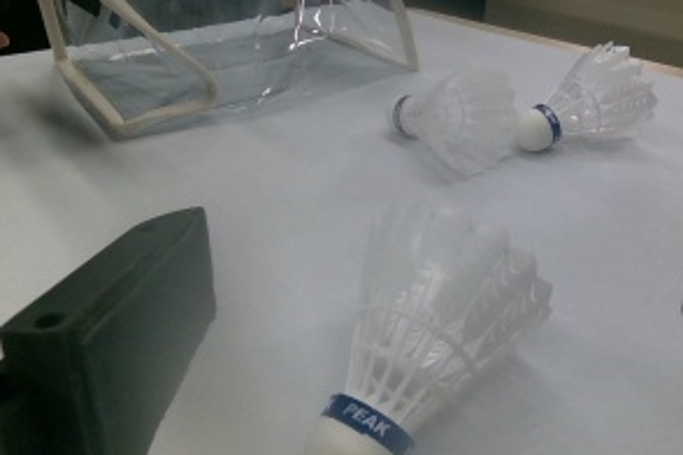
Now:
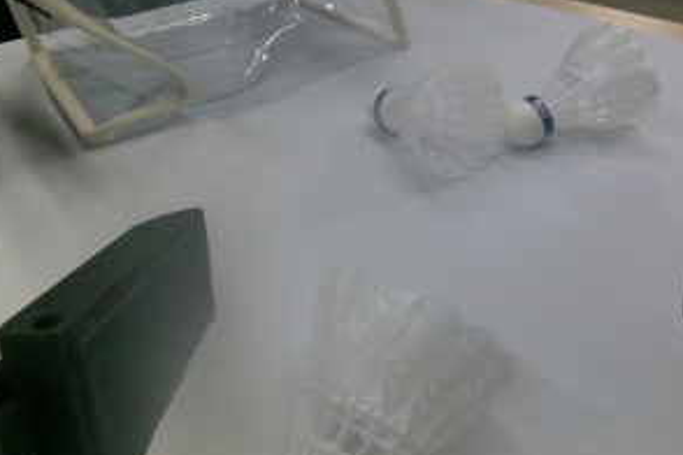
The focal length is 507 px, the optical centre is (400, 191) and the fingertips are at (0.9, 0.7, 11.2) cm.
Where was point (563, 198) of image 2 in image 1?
[571, 193]
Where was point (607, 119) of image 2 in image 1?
[608, 128]
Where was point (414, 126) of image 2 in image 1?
[434, 126]
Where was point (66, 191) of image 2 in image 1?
[99, 175]
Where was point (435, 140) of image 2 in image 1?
[451, 142]
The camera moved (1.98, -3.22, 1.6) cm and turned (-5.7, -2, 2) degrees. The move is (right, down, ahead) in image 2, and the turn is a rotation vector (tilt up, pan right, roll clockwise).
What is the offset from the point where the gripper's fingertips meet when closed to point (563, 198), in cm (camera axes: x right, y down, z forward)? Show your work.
In image 1: (571, 193)
Lens distortion: small
With the camera's turn undone = (571, 193) rotated by (5.7, 2, -2) degrees = (591, 136)
Parallax in y = 136 - 198 = -62 px
Pixels from centre = 136 - 191 = -55 px
Depth = (focal length · move down - pixels from centre · move ahead) / parallax = (507 · (-3.22) - (-55) · 1.6) / (-62) = (-1632.54 - (-88)) / (-62) = -1544.54 / (-62) = 24.9 cm
Right of the camera = (x - centre x) · depth / focal length = (563 - 400) · 24.9 / 507 = 8.0 cm
Down from the camera = (y - centre y) · depth / focal length = (198 - 191) · 24.9 / 507 = 0.3 cm
Offset = (right, down, depth) - fingertips = (8.0, 0.3, 24.9) - (0.9, 0.7, 11.2) = (7.1, -0.4, 13.7) cm
Between the fingers? no
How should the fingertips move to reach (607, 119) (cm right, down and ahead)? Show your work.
In image 1: (608, 128)
Lens distortion: small
With the camera's turn undone = (608, 128) rotated by (5.7, 2, -2) degrees = (630, 67)
Parallax in y = 67 - 119 = -52 px
Pixels from centre = 67 - 191 = -124 px
Depth = (focal length · move down - pixels from centre · move ahead) / parallax = (507 · (-3.22) - (-124) · 1.6) / (-52) = (-1632.54 - (-198.4)) / (-52) = -1434.14 / (-52) = 27.6 cm
Right of the camera = (x - centre x) · depth / focal length = (607 - 400) · 27.6 / 507 = 11.3 cm
Down from the camera = (y - centre y) · depth / focal length = (119 - 191) · 27.6 / 507 = -3.9 cm
Offset = (right, down, depth) - fingertips = (11.3, -3.9, 27.6) - (0.9, 0.7, 11.2) = (10.4, -4.6, 16.4) cm
Between the fingers? no
